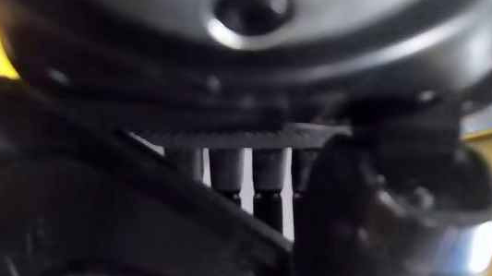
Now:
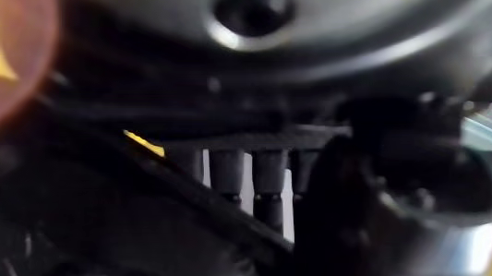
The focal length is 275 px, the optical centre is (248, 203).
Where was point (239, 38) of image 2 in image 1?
moved
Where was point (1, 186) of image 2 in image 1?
moved
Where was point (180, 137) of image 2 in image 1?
on the gripper
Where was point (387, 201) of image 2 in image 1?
on the gripper
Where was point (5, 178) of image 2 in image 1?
moved
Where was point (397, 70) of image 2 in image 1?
on the gripper
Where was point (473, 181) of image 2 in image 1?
on the gripper
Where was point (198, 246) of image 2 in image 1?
moved
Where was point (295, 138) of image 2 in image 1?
on the gripper
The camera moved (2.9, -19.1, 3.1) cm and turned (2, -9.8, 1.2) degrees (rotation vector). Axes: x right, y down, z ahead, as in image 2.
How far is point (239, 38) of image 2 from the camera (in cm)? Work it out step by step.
Same point in image 1: it moved, so can't triangulate
Depth by eye ~ 4.4 cm
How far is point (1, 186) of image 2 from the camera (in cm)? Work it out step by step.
Same point in image 1: it moved, so can't triangulate
Depth by eye ~ 7.9 cm
